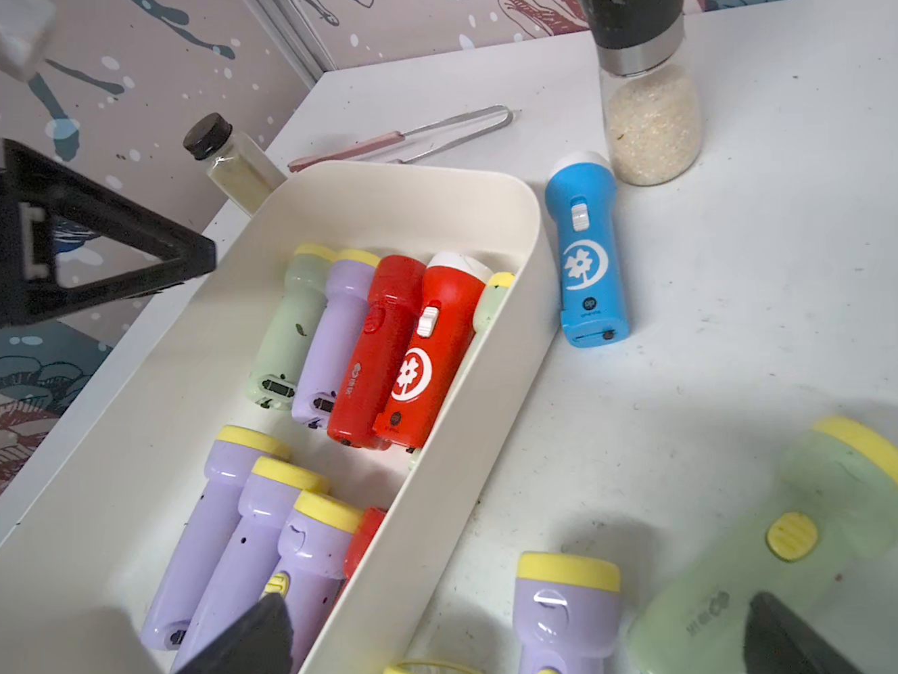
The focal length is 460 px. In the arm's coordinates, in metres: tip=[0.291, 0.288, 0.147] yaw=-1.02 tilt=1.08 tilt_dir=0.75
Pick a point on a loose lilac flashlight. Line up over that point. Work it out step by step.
Loose lilac flashlight: at (564, 631)
Where the gripper would land: (614, 647)
Gap right in the picture ≈ -0.017 m
Gap up in the picture ≈ 0.005 m
Picture right, in the arm's axes = (cos(yaw), sin(yaw)) = (cos(-1.02), sin(-1.02)) = (0.523, -0.852)
Picture up, in the arm's axes = (-sin(yaw), cos(yaw)) = (0.852, 0.523)
Move = gap right · picture right + gap up · picture up = -0.017 · (0.523, -0.852) + 0.005 · (0.852, 0.523) = (-0.005, 0.017) m
New position = tip + move = (0.291, 0.288) + (-0.005, 0.017) = (0.286, 0.305) m
Length of the move = √((-0.005)² + 0.017²) = 0.018 m
Lined up before moving (within 0.02 m)? 0.018 < 0.02, so yes
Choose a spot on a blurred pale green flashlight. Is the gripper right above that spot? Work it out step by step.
Blurred pale green flashlight: at (779, 559)
Where the gripper would land: (614, 647)
Gap right in the picture ≈ 0.065 m
Gap up in the picture ≈ 0.025 m
Picture right, in the arm's axes = (cos(yaw), sin(yaw)) = (cos(-1.02), sin(-1.02)) = (0.523, -0.852)
Picture up, in the arm's axes = (-sin(yaw), cos(yaw)) = (0.852, 0.523)
Move = gap right · picture right + gap up · picture up = 0.065 · (0.523, -0.852) + 0.025 · (0.852, 0.523) = (0.055, -0.042) m
New position = tip + move = (0.291, 0.288) + (0.055, -0.042) = (0.346, 0.246) m
Length of the move = √(0.055² + (-0.042)²) = 0.069 m
Lined up (within 0.02 m)? 0.069 ≥ 0.02, so no
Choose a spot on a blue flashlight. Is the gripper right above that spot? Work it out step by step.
Blue flashlight: at (586, 265)
Where the gripper would land: (614, 647)
Gap right in the picture ≈ 0.005 m (measured parallel to the ground, though from here the point appears left of the landing spot)
Gap up in the picture ≈ 0.180 m
Picture right, in the arm's axes = (cos(yaw), sin(yaw)) = (cos(-1.02), sin(-1.02)) = (0.523, -0.852)
Picture up, in the arm's axes = (-sin(yaw), cos(yaw)) = (0.852, 0.523)
Move = gap right · picture right + gap up · picture up = 0.005 · (0.523, -0.852) + 0.180 · (0.852, 0.523) = (0.156, 0.090) m
New position = tip + move = (0.291, 0.288) + (0.156, 0.090) = (0.447, 0.378) m
Length of the move = √(0.156² + 0.090²) = 0.180 m
Lined up (within 0.02 m)? 0.180 ≥ 0.02, so no
